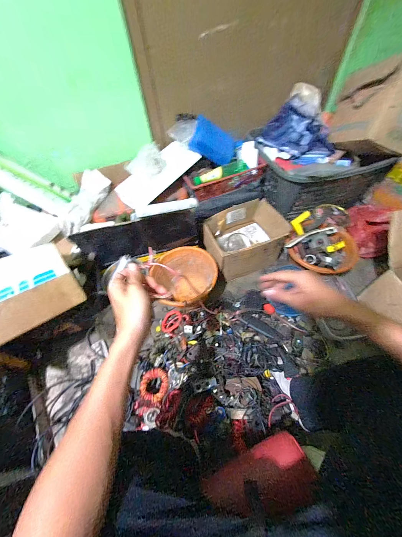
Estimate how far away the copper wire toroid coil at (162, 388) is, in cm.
68.4
